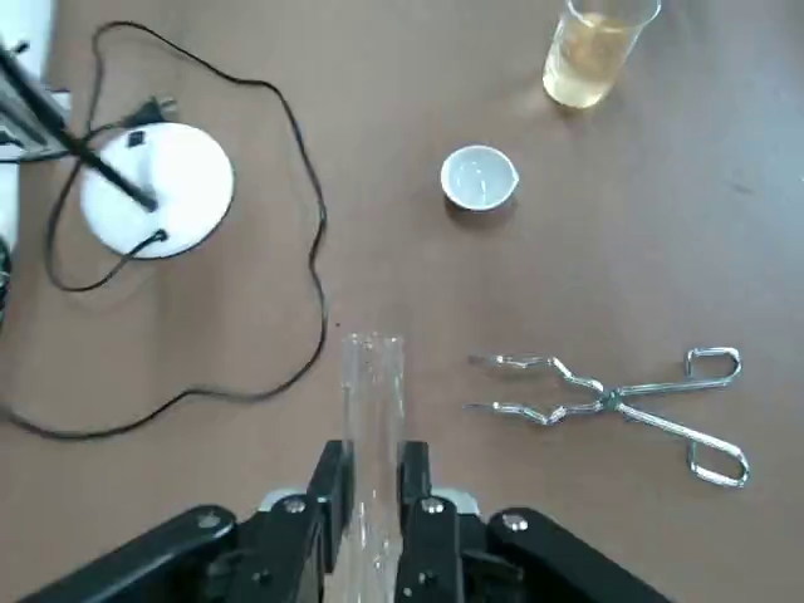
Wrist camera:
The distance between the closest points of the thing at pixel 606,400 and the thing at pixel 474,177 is 12.7 cm.
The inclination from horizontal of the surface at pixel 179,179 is 18°.
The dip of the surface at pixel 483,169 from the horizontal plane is 2°.
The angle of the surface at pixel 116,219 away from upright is 73°.
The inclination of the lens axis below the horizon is 72°.
